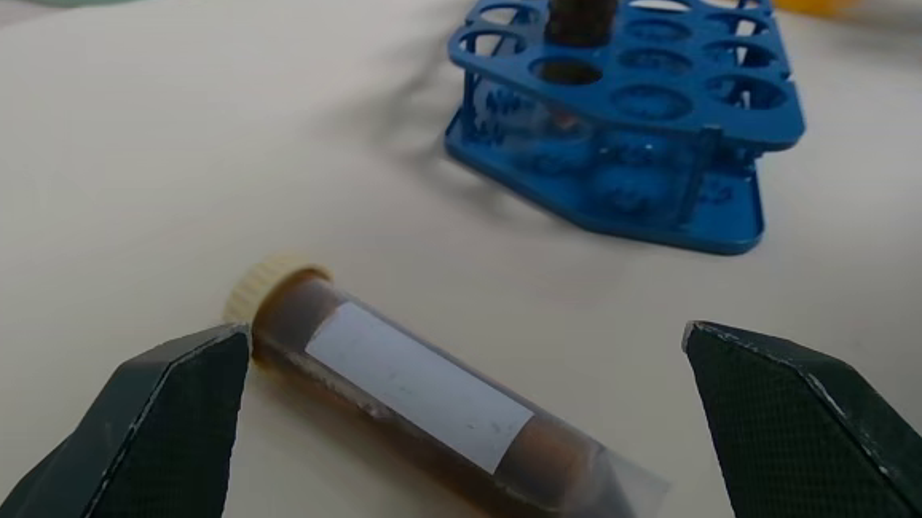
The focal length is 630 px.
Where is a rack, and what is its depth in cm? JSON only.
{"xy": [629, 82], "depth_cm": 23.1}
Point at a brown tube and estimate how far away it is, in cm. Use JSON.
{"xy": [437, 416], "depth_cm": 14.5}
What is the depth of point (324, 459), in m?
0.166
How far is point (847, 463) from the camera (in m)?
0.065
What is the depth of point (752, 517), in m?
0.083
